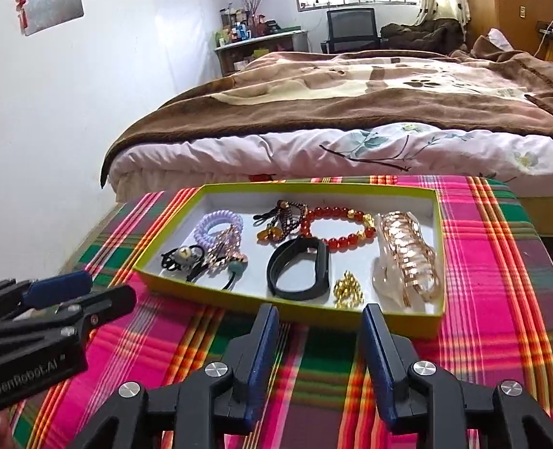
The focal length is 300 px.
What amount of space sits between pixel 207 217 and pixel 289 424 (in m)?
0.232

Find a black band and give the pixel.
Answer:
[298, 267]

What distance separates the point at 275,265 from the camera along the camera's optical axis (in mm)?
256

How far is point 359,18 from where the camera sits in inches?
80.76

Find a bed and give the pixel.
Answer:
(391, 109)

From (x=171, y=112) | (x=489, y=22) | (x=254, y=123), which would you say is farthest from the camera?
(x=489, y=22)

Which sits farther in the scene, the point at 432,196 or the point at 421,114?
the point at 421,114

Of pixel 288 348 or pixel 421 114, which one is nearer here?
pixel 288 348

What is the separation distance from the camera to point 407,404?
0.206 ft

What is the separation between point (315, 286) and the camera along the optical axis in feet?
0.734

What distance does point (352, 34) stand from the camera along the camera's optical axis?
7.054 feet

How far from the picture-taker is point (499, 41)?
1188 millimetres

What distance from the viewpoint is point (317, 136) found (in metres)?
0.627

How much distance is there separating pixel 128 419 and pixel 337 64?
5.064 ft

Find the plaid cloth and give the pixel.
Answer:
(319, 420)

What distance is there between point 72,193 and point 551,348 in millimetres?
1669

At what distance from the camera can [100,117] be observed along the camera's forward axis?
4.425 feet

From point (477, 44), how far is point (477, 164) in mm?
1524

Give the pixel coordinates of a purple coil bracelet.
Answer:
(216,219)

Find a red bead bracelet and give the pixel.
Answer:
[344,224]

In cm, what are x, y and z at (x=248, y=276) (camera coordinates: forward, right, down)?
(27.0, -2.6, 4.8)

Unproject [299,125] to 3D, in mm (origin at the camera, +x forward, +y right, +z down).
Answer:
(687, 50, -239)

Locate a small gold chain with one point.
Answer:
(348, 291)
